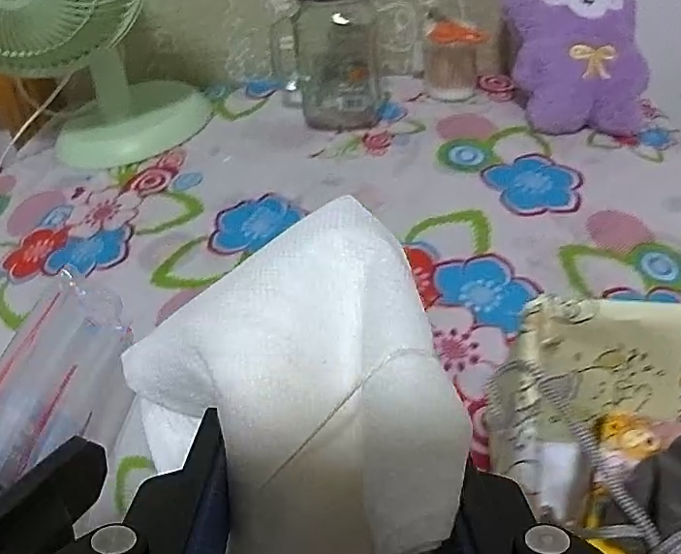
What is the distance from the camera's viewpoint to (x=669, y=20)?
0.564 meters

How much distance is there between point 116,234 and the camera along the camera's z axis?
1.477 ft

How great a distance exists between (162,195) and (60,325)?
374 mm

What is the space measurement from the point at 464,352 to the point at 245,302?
0.236m

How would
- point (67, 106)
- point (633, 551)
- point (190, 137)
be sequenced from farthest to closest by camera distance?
point (67, 106), point (190, 137), point (633, 551)

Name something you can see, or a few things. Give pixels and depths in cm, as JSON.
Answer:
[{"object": "folded white cloth", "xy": [323, 378], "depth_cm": 10.6}]

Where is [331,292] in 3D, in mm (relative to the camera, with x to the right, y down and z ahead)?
(-2, 3, 114)

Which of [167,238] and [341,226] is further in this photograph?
[167,238]

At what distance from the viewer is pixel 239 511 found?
0.335ft

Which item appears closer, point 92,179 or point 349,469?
point 349,469

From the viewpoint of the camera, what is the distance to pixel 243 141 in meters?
0.547

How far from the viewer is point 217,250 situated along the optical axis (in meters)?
0.422

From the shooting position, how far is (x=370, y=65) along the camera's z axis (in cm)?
51.0

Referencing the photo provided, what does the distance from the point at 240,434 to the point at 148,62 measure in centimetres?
65.5

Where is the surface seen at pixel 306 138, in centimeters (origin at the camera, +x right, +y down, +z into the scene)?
(-3.1, -12.8, 54.0)

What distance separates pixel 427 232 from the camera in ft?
1.371

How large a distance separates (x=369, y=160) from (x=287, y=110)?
0.458 ft

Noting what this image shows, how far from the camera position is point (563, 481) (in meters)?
0.239
